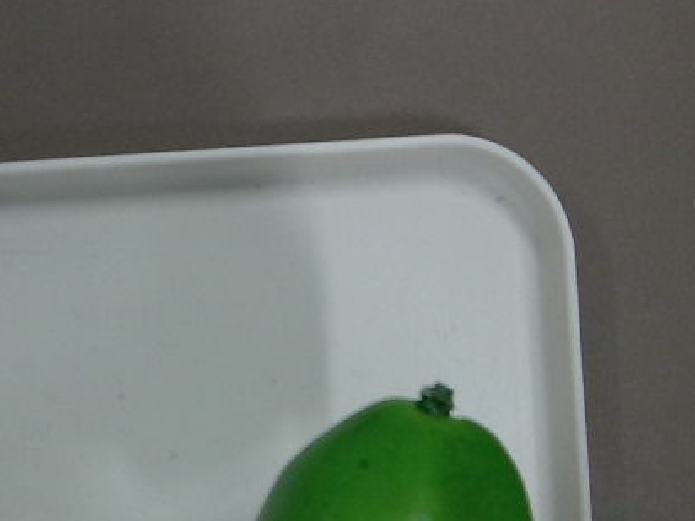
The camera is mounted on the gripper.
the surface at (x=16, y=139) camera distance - 20.2 cm
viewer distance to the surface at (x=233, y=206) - 21.2 cm
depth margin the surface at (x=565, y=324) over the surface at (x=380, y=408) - 6.0 cm
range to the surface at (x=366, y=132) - 21.7 cm
